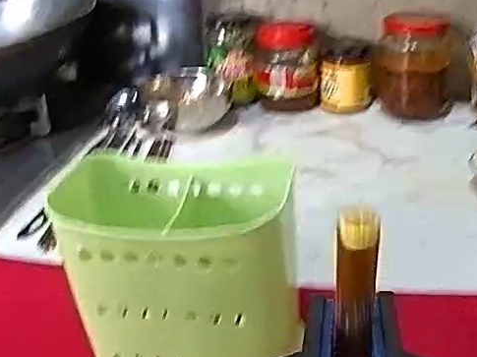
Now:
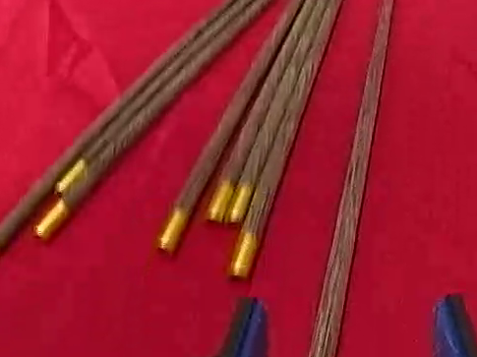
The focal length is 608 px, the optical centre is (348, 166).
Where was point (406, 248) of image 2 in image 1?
out of view
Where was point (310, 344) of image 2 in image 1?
out of view
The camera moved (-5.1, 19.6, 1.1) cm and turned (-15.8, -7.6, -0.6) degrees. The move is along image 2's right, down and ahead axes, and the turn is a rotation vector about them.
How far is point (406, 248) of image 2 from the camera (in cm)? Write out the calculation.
Match in image 1: out of view, so can't triangulate
Depth ≈ 19.3 cm
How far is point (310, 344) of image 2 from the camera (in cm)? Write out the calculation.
Match in image 1: out of view, so can't triangulate
Depth ≈ 16.9 cm
